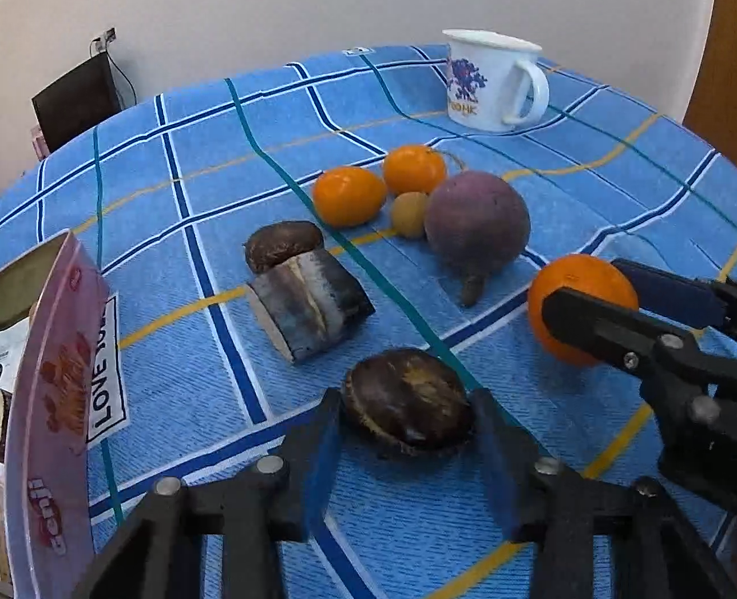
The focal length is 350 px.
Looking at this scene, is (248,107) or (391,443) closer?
(391,443)

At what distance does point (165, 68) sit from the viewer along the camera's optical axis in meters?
1.118

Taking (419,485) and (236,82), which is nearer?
(419,485)

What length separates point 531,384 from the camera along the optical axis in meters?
0.127

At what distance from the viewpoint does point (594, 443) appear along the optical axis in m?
0.106

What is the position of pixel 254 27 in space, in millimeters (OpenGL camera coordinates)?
(-466, 1030, -995)

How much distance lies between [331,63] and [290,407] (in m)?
0.355

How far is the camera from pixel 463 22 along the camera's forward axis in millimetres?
894

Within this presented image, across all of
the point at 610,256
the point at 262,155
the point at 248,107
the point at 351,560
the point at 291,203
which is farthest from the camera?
the point at 248,107

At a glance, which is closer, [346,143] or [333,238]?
[333,238]

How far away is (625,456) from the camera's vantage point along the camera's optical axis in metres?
0.100

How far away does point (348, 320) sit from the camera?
0.427 feet

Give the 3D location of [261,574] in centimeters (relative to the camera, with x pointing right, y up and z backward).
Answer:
(-2.0, -4.7, -4.5)

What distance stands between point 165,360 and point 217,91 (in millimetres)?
286

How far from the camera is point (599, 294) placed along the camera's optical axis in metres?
0.104

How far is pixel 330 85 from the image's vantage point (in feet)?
1.035

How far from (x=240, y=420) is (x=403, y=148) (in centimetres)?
17.6

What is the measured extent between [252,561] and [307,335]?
0.270ft

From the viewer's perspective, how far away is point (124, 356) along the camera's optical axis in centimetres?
14.6

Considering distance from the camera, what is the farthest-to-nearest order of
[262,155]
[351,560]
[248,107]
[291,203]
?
[248,107], [262,155], [291,203], [351,560]

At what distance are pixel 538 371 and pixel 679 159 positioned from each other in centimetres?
30.4

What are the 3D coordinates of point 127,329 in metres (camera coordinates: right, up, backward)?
(-0.131, -0.015, -0.157)

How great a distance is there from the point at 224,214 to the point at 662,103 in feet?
5.169
